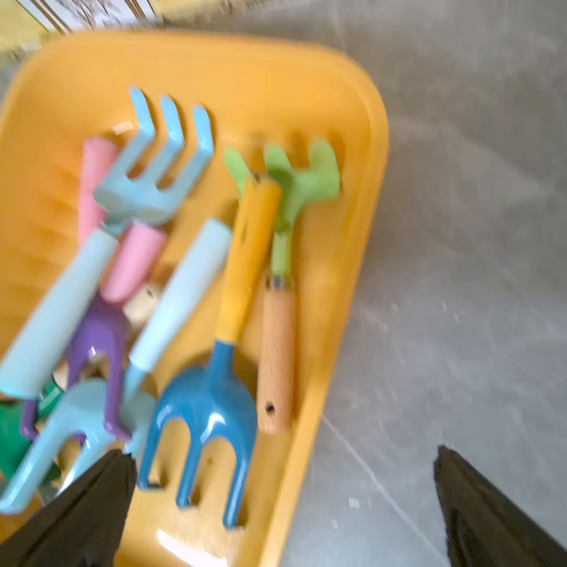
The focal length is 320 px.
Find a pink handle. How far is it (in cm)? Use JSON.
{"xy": [143, 241], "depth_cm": 22.0}
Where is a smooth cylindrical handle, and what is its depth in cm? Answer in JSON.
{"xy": [20, 376], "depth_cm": 18.6}
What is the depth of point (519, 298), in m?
0.186
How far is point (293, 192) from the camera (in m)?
0.197
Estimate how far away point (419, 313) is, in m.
0.198
